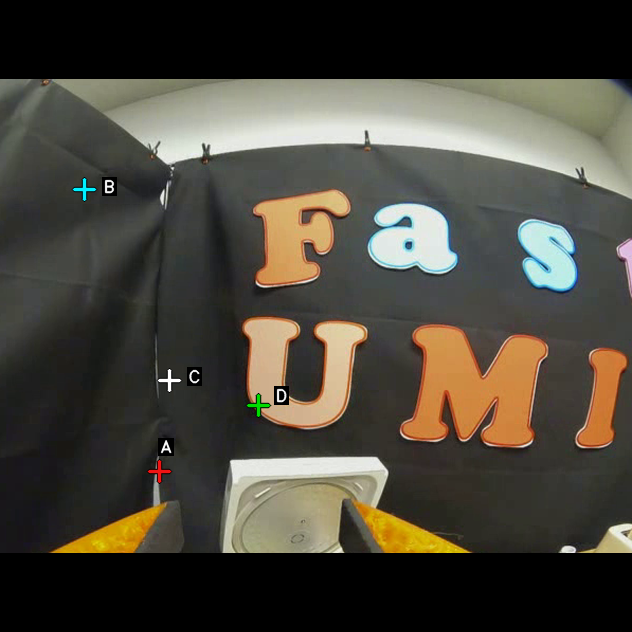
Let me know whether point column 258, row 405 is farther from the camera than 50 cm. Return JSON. {"value": true}
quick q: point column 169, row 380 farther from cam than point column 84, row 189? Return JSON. {"value": true}
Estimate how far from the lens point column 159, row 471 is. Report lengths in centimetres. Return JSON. {"value_cm": 82.8}
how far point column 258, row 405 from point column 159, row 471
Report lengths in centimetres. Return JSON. {"value_cm": 40.3}
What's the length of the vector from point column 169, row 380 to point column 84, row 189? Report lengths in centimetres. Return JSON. {"value_cm": 65.4}
